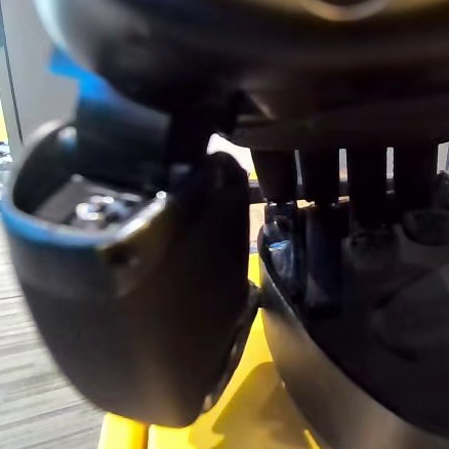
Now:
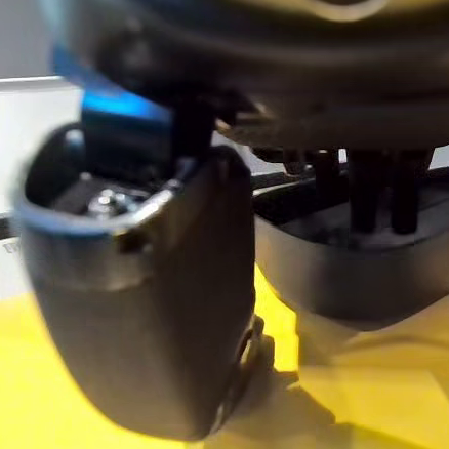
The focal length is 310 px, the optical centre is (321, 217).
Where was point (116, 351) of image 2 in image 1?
moved
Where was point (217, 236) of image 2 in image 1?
on the gripper
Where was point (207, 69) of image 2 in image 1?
on the gripper
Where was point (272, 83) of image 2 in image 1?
on the gripper
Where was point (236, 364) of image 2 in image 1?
on the gripper
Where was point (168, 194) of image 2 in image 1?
moved
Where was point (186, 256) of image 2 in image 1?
on the gripper
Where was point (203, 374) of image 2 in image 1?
on the gripper
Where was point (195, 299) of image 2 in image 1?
on the gripper
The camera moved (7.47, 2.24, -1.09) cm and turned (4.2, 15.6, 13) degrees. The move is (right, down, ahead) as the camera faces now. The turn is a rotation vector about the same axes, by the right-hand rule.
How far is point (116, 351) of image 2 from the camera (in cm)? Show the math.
In image 1: it moved, so can't triangulate
Depth ~ 6.1 cm
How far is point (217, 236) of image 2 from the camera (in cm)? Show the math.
In image 1: it moves with the camera, so can't triangulate
Depth ~ 6.9 cm
